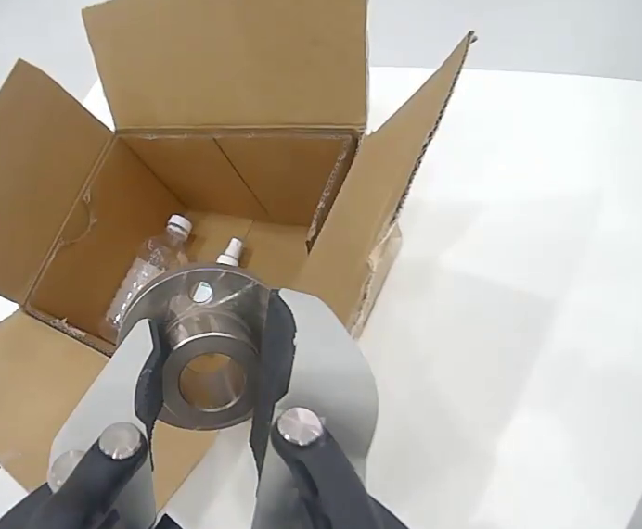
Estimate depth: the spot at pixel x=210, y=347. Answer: 0.117 m.
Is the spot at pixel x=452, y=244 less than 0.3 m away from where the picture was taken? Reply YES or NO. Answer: NO.
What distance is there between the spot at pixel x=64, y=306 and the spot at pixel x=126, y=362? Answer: 0.440 m.
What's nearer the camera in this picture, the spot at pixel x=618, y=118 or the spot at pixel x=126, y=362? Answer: The spot at pixel x=126, y=362.
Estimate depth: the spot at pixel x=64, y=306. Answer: 0.463 m.
